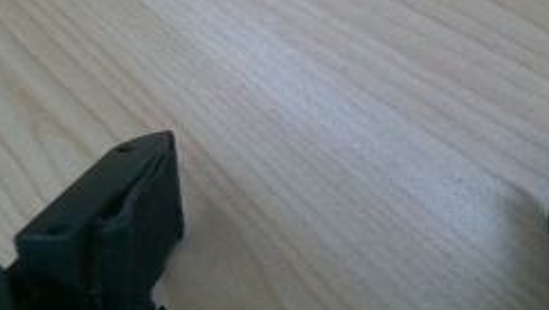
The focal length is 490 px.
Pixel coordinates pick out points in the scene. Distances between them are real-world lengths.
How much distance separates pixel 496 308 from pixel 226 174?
0.206ft

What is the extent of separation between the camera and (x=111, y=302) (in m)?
0.07

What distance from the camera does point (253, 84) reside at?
121 millimetres

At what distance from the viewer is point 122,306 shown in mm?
69

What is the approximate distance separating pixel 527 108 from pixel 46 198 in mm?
112

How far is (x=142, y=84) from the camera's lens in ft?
0.41

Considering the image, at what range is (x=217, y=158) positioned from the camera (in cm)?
11.4

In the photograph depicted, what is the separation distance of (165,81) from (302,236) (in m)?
0.05

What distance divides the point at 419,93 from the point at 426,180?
2.3 cm

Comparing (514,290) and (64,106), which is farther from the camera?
(64,106)

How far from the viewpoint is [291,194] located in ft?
0.35

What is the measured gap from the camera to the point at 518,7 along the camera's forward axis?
12.4cm

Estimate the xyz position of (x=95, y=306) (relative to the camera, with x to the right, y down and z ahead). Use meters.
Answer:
(-0.022, 0.019, 0.065)

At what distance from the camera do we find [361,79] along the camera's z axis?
0.12 m

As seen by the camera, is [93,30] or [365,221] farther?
[93,30]

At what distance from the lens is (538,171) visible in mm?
105

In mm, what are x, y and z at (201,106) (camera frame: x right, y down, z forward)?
(-17, -12, 120)

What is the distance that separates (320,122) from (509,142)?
0.145 feet

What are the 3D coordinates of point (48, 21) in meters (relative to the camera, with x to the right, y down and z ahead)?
(-0.060, -0.036, 0.135)

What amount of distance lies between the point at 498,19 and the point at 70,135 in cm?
11.1
